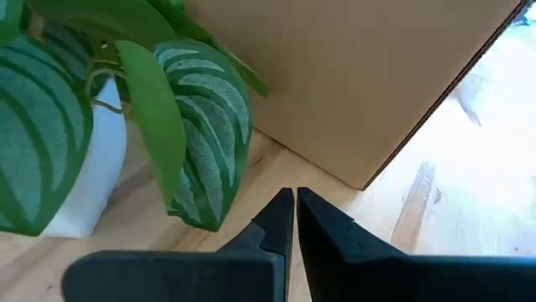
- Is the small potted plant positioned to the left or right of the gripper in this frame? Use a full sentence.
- With respect to the fingers, the small potted plant is located on the left.
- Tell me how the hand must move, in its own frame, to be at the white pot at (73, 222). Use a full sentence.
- From the current fingertip position, the white pot is reached by moving 10.7 centimeters left, 2.2 centimeters down and 1.5 centimeters forward.
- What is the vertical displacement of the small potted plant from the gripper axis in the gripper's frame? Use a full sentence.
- To line the gripper up with the small potted plant in its own frame, it must move 5.4 centimeters up.
